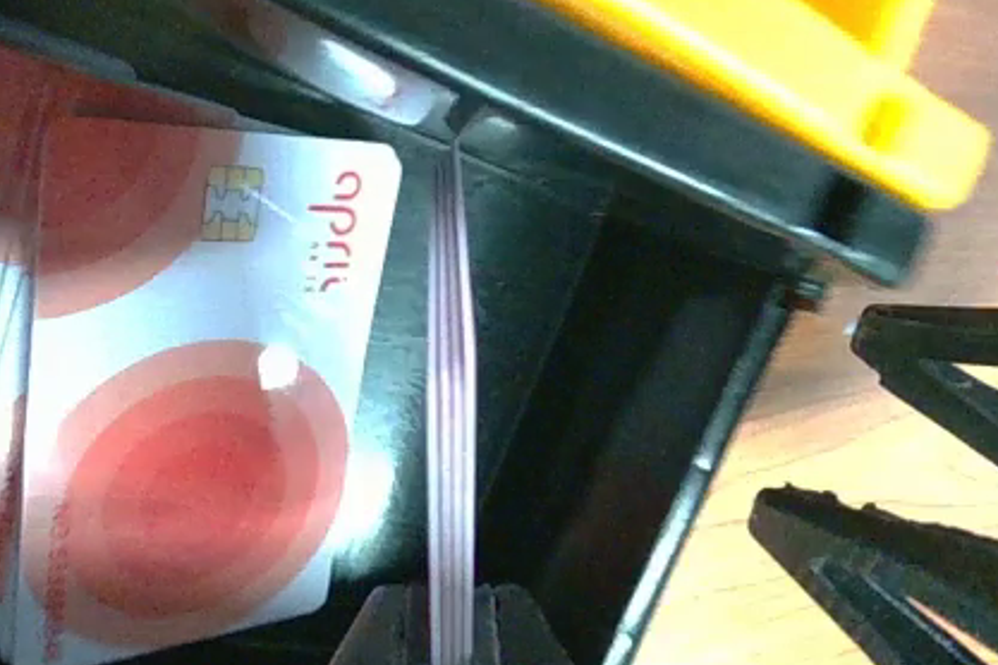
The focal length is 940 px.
Before the grasp: does the card at (209, 261) fit within a 0.08 metres grip aperture? Return a boolean.

true

Work out how far the card at (209, 261) is from the camera's viewpoint. [metres]

around 0.137 metres

